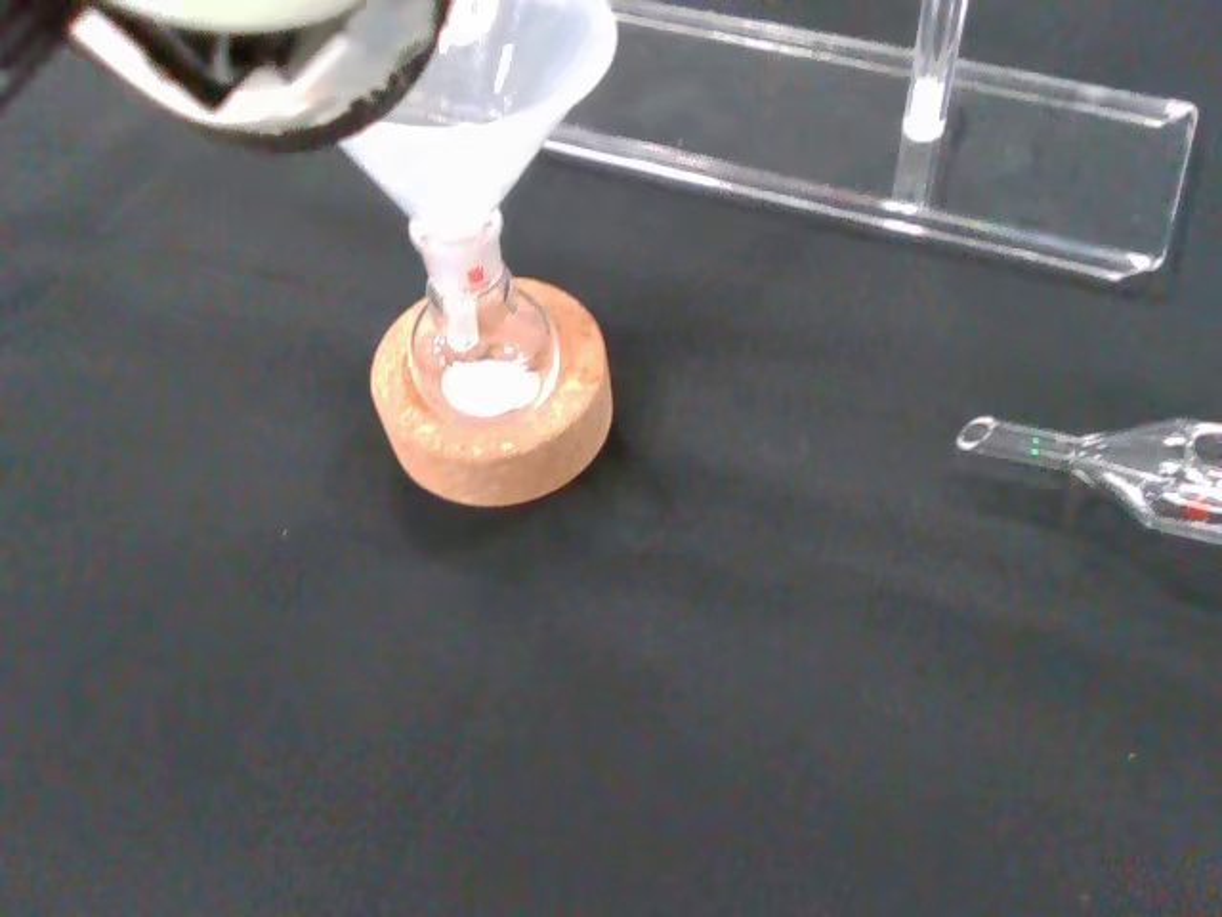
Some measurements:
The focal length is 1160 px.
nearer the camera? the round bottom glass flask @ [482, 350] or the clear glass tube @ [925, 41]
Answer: The round bottom glass flask.
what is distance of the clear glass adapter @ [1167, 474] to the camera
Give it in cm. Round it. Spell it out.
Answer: Thirty-six centimetres.
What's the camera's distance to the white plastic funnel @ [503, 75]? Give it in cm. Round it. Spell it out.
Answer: Thirty centimetres.
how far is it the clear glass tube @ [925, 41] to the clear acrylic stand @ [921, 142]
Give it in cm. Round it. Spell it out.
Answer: Five centimetres.
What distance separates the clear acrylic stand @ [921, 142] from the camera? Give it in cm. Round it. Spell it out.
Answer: Forty-seven centimetres.
